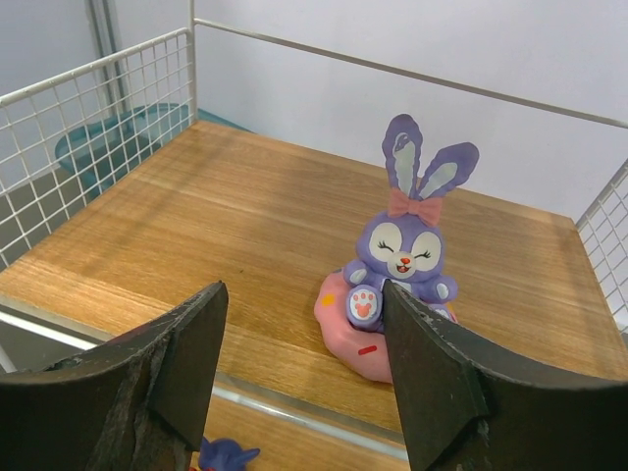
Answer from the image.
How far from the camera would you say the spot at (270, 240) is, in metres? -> approx. 0.212 m
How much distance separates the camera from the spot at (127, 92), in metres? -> approx. 0.729 m
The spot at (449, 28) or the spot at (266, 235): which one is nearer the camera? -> the spot at (266, 235)
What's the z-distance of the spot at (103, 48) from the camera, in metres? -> approx. 0.658 m
